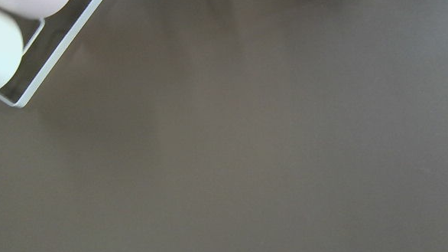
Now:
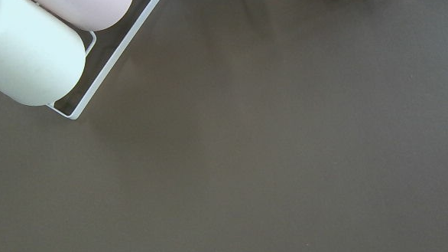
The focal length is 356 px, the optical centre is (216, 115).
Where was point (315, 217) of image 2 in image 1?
out of view
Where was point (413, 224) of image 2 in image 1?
out of view
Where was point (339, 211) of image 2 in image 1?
out of view
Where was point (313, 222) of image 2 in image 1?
out of view
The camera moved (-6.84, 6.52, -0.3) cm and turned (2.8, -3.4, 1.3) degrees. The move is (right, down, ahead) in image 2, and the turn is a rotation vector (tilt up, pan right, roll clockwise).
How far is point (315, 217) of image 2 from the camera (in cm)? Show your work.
Match in image 1: out of view, so can't triangulate
Depth by eye ≈ 34.4 cm
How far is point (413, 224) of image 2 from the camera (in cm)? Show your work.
Match in image 1: out of view, so can't triangulate
Depth by eye ≈ 34.2 cm
